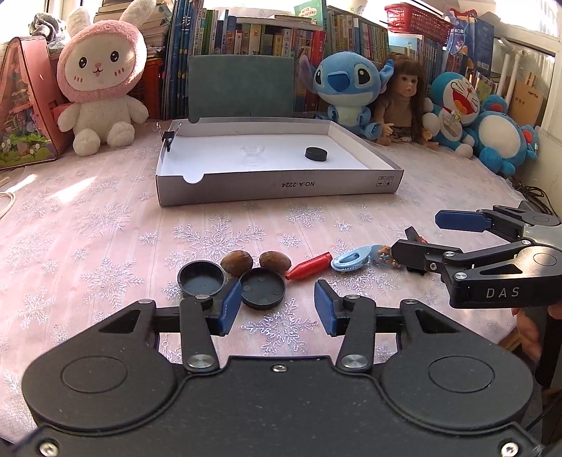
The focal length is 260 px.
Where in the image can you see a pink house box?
(25,105)

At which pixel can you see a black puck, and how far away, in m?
[316, 154], 0.378 m

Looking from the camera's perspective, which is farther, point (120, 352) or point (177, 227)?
point (177, 227)

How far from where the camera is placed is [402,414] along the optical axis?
39 mm

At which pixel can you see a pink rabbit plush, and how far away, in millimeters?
(100, 81), 302 millimeters

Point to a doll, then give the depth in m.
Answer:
[400, 98], 0.525 m

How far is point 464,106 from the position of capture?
533mm

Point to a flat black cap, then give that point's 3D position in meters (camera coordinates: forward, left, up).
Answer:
(262, 288), at (0.185, 0.012, -0.048)

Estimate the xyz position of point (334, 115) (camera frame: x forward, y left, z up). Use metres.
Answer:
(0.527, -0.119, 0.228)

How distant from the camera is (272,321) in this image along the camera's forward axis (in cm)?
16.6

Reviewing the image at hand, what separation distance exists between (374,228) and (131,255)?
0.773 feet

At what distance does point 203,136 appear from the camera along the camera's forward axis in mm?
428

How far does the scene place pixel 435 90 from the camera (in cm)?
56.7

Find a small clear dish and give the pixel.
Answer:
(252,151)

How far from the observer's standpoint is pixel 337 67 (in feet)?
1.473

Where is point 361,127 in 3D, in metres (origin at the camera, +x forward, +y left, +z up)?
(0.518, -0.177, 0.200)

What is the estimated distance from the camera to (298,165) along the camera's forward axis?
14.15 inches

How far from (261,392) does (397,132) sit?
0.639 meters

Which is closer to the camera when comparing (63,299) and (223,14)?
(63,299)

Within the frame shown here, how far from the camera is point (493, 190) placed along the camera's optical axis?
43.4 centimetres

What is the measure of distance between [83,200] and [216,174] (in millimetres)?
167

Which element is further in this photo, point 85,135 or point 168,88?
point 168,88

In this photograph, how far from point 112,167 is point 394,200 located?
388 millimetres
